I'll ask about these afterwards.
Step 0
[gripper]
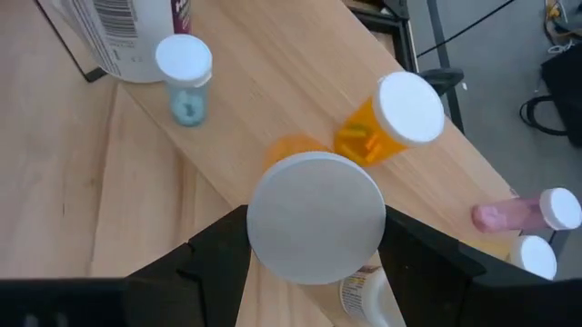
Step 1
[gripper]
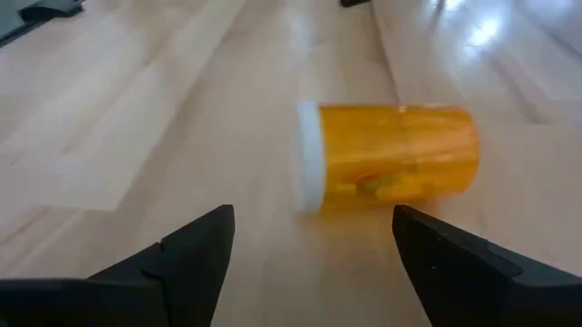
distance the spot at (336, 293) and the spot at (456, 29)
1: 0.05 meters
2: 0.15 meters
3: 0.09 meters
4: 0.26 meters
4: 0.26 meters
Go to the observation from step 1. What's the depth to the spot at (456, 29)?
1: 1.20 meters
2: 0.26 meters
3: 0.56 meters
2: 0.26 meters
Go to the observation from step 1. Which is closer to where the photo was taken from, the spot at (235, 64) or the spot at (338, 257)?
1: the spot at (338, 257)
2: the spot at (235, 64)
1: the spot at (338, 257)
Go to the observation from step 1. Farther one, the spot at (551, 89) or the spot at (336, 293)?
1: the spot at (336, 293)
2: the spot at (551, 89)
2: the spot at (551, 89)
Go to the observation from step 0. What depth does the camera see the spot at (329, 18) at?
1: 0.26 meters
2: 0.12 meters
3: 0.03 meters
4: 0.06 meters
1: 0.26 meters
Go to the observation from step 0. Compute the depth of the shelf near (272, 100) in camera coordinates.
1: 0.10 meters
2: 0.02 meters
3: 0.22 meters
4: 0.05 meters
3: 0.22 meters
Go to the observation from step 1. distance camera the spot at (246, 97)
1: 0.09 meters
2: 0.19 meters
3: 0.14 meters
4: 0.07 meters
2: 0.19 meters
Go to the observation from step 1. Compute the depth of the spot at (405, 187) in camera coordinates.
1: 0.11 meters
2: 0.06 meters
1: 0.11 meters
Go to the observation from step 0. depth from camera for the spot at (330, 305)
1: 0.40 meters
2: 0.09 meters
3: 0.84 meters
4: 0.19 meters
4: 0.19 meters
